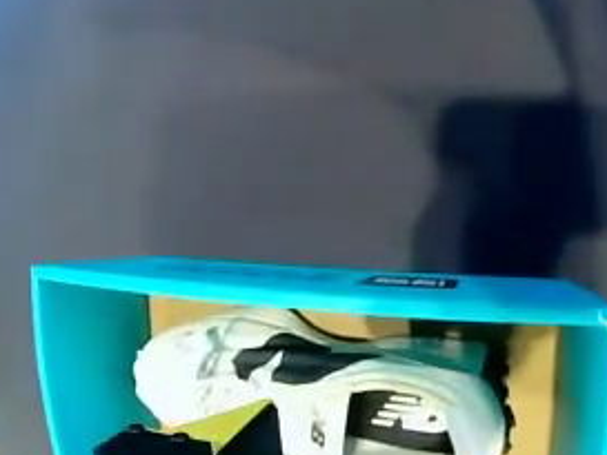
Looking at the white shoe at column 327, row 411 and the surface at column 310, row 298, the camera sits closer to the surface at column 310, row 298.
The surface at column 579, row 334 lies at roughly 0.24 m from the camera.
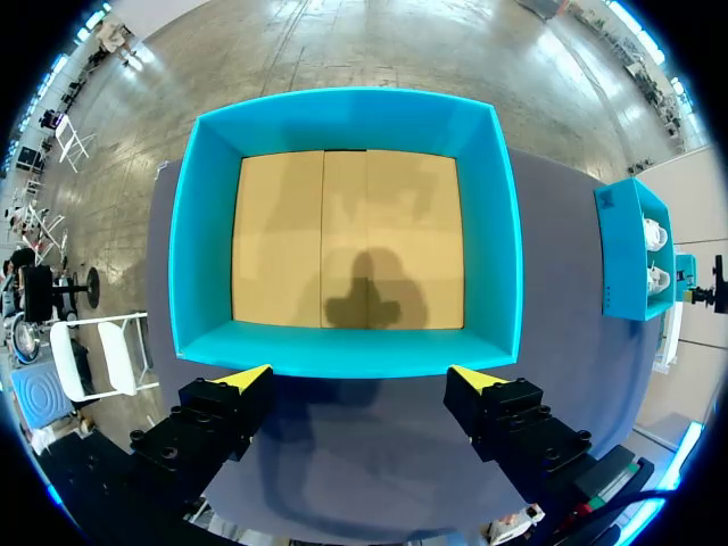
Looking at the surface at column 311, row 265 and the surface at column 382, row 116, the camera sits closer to the surface at column 382, row 116.
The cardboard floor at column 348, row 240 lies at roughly 0.34 m from the camera.
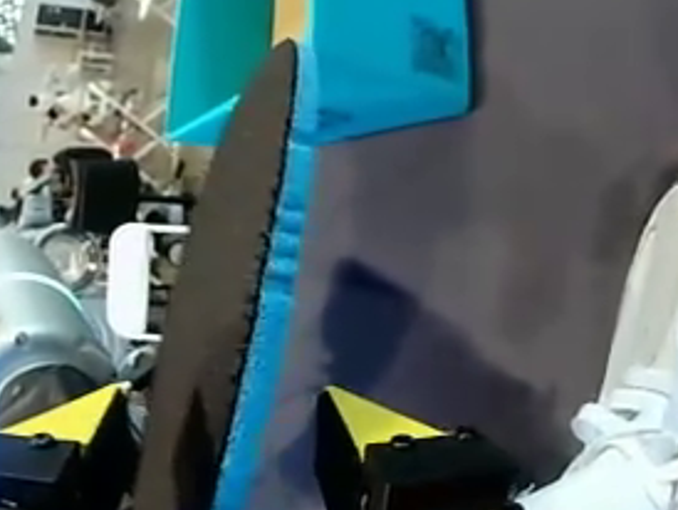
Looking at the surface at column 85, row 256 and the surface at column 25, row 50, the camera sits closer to the surface at column 85, row 256.
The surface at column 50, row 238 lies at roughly 2.84 m from the camera.
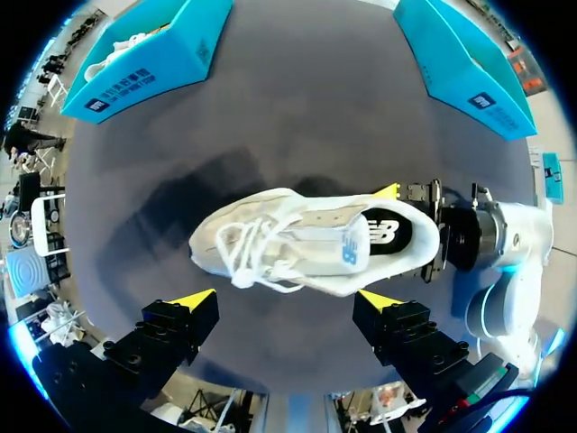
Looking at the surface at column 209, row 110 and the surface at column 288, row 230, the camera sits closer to the surface at column 288, row 230.
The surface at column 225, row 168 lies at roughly 0.26 m from the camera.
